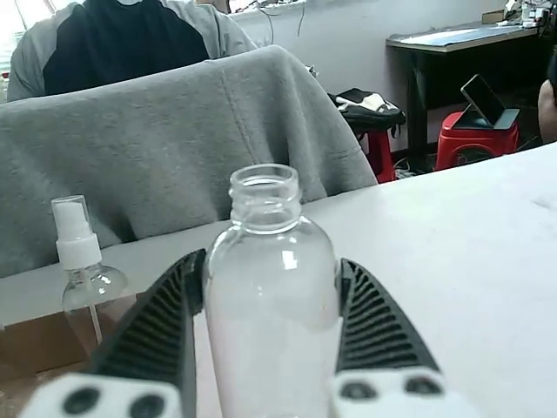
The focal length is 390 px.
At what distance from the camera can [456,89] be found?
7.023 ft

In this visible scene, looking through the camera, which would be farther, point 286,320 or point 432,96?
point 432,96

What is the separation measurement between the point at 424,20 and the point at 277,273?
2.526 metres

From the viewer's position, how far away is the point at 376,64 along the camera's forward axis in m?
2.294

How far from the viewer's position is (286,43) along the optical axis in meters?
2.157

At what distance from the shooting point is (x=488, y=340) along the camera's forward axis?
0.292m

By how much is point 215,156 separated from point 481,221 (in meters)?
0.320

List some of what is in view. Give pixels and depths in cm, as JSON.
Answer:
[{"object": "bottle", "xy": [270, 295], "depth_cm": 11.7}]

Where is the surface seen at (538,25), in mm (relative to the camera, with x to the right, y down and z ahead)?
(1132, -826, 1759)

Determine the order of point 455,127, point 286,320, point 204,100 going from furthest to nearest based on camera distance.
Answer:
point 455,127, point 204,100, point 286,320

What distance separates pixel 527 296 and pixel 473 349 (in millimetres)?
83

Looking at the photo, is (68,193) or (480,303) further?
(68,193)

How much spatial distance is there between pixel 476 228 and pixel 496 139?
143.6cm

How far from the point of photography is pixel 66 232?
0.245m

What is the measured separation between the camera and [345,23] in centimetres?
217.9

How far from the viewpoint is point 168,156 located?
470mm

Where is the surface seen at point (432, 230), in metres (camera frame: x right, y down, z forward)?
(0.161, 0.023, 0.436)

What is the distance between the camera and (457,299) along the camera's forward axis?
33.6 centimetres
